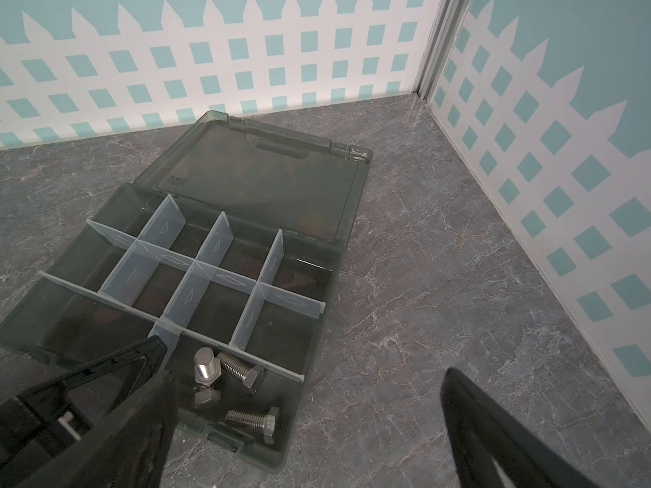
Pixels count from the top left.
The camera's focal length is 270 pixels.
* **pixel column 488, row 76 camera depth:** 44 cm
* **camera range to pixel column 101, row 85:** 42 cm
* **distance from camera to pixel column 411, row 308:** 34 cm
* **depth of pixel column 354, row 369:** 30 cm
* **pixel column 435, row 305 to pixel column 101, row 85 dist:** 60 cm
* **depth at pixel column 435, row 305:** 34 cm
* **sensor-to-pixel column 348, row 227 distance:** 38 cm
